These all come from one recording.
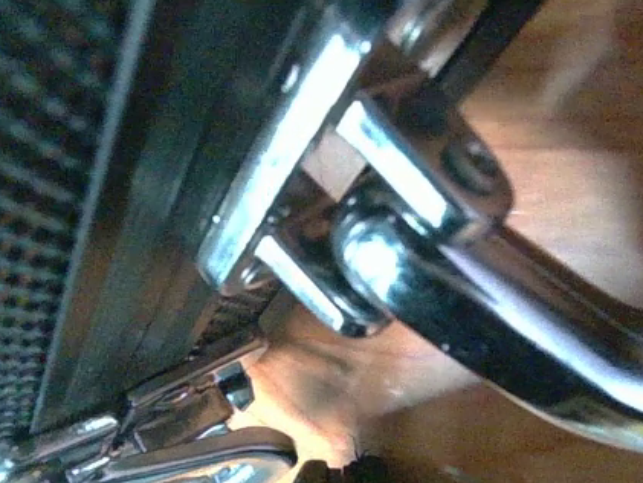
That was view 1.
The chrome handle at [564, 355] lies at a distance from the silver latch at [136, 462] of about 5.8cm.
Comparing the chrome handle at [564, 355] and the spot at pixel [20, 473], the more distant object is the spot at pixel [20, 473].
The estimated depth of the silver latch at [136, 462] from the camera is 7.7cm.
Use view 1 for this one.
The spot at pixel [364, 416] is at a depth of 9.0cm.
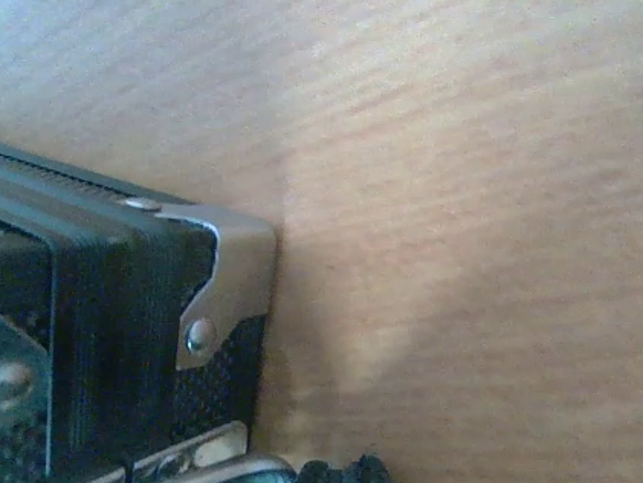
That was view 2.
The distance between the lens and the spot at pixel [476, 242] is 8.0cm.
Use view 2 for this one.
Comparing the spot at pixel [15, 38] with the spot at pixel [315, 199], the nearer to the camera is the spot at pixel [315, 199].
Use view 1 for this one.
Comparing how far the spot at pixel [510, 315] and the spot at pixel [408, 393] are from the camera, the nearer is the spot at pixel [510, 315].
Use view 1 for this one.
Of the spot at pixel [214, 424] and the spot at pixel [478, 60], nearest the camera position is the spot at pixel [478, 60].
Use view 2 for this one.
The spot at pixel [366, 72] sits 8.8cm from the camera.
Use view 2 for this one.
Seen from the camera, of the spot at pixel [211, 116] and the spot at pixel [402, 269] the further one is the spot at pixel [211, 116].
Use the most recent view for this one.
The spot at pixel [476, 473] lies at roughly 8.2cm from the camera.
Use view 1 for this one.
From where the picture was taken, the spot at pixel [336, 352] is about 9.1cm away.
